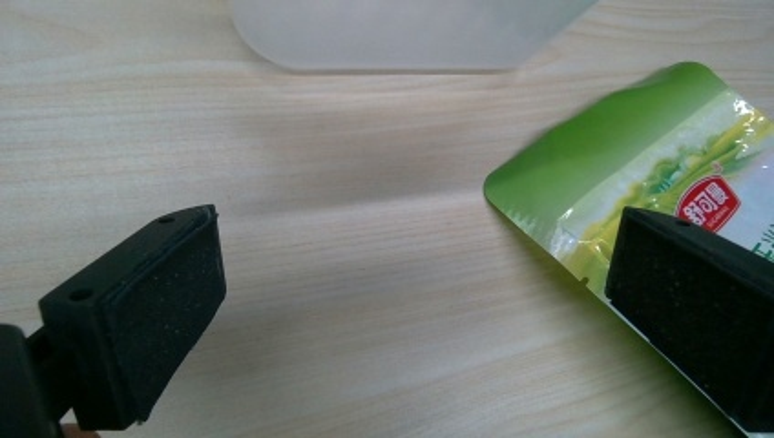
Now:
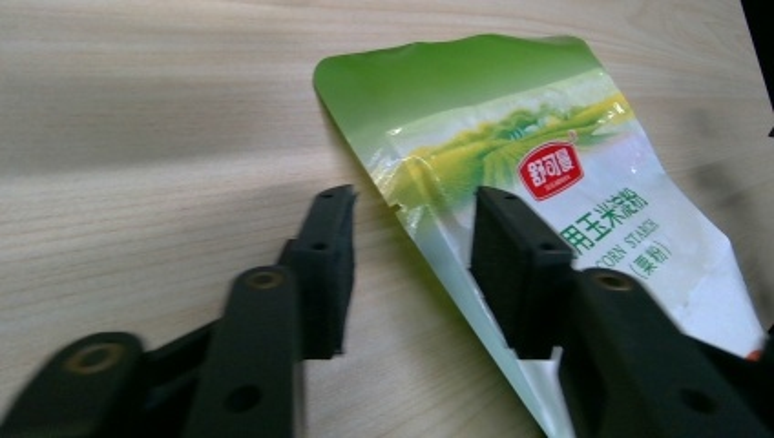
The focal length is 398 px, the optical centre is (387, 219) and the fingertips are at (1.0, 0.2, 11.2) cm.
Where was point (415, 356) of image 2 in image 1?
[572, 352]
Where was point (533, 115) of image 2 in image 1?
[674, 161]
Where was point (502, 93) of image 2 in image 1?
[640, 150]
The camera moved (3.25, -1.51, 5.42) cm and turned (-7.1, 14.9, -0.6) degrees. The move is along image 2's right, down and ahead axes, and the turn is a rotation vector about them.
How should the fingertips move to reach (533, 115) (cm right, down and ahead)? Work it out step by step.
Same point in image 1: (674, 161)
Lens distortion: too large to triangulate
Estimated depth: about 16.7 cm
Right of the camera = (x - centre x) * depth / focal length = (533 - 387) * 16.7 / 398 = 6.1 cm
Down from the camera = (y - centre y) * depth / focal length = (115 - 219) * 16.7 / 398 = -4.4 cm
Offset = (right, down, depth) - fingertips = (6.1, -4.4, 16.7) - (1.0, 0.2, 11.2) = (5.1, -4.6, 5.5) cm
Would closing now pinch that exact spot? no
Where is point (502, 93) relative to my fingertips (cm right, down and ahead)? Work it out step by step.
Same point in image 1: (640, 150)
Lens distortion: too large to triangulate
Estimated depth: about 16.3 cm
Right of the camera = (x - centre x) * depth / focal length = (502 - 387) * 16.3 / 398 = 4.7 cm
Down from the camera = (y - centre y) * depth / focal length = (93 - 219) * 16.3 / 398 = -5.2 cm
Offset = (right, down, depth) - fingertips = (4.7, -5.2, 16.3) - (1.0, 0.2, 11.2) = (3.7, -5.4, 5.1) cm
Would closing now pinch that exact spot? no
